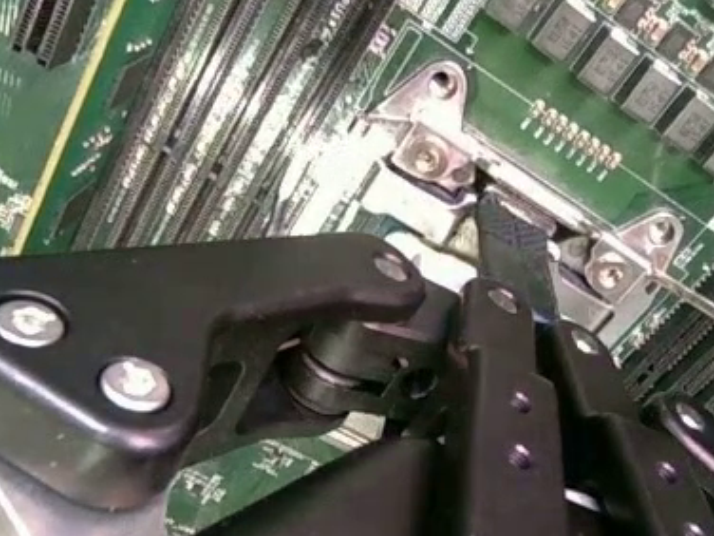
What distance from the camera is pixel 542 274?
0.466ft

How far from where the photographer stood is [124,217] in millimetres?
166

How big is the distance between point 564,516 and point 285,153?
10.2 centimetres

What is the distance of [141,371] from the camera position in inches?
2.88

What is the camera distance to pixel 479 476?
0.074 m

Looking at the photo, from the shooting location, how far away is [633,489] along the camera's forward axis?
0.085m

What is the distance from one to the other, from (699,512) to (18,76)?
0.482 ft

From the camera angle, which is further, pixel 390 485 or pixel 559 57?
pixel 559 57

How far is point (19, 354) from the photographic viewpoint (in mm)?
69

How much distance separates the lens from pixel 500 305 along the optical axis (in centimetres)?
11.6

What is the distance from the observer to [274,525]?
6.8cm

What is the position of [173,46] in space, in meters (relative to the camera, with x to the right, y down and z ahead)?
(-0.034, -0.042, 0.148)

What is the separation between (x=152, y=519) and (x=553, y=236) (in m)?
0.108

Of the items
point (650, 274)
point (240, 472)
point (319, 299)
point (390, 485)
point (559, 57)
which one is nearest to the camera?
point (390, 485)

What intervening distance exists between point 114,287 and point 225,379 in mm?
20

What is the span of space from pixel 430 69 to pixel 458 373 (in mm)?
71

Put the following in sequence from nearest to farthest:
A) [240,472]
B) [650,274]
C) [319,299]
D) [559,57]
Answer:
1. [319,299]
2. [559,57]
3. [650,274]
4. [240,472]

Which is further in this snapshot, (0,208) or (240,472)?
(240,472)

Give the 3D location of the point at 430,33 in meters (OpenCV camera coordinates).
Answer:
(0.014, -0.044, 0.143)

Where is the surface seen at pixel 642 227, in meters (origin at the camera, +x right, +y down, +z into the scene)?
(0.060, -0.009, 0.155)

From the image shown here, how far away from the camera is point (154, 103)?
15.3 cm
